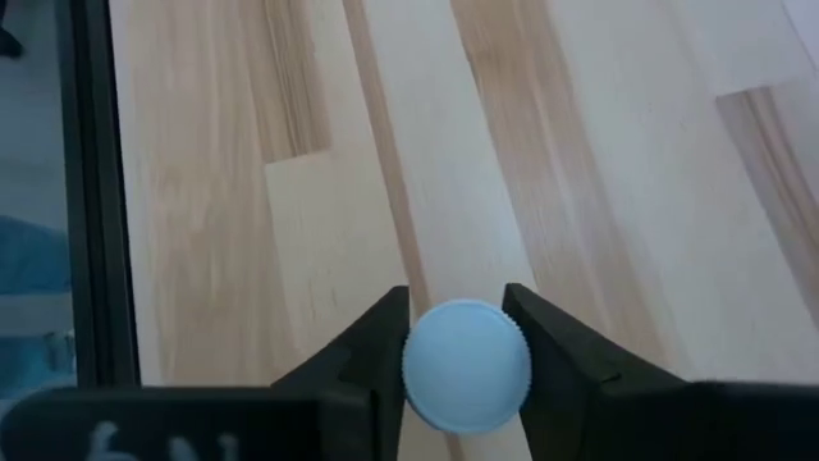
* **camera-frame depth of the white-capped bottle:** 0.08 m
